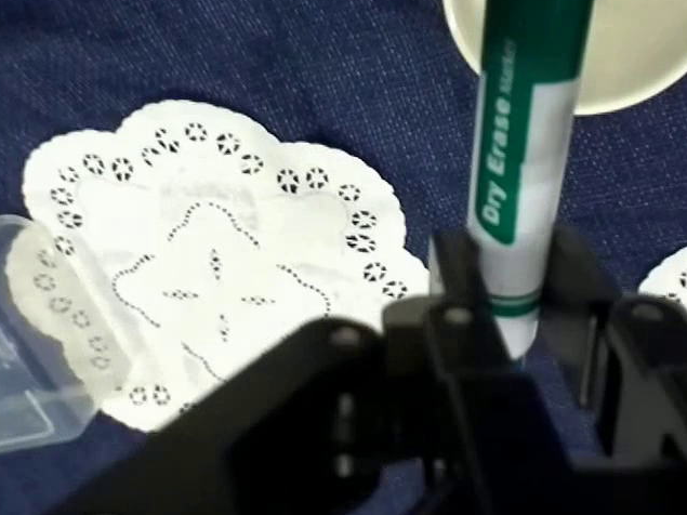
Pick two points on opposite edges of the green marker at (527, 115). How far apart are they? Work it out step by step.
Actual size ≈ 1.7 cm
Edge pixels: (477, 106), (572, 123)
Apparent size = √((572 − 477)² + (123 − 106)²) = 97 px
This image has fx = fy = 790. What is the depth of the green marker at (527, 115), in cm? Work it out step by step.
Distance = focal length × actual size / apparent size = 790 × 1.7 / 97 = 13.8 cm
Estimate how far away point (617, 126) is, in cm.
38.6
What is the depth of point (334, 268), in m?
0.447
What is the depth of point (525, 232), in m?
0.156
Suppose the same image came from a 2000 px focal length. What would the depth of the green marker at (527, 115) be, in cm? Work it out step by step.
Distance = focal length × actual size / apparent size = 2000 × 1.7 / 97 = 35.1 cm
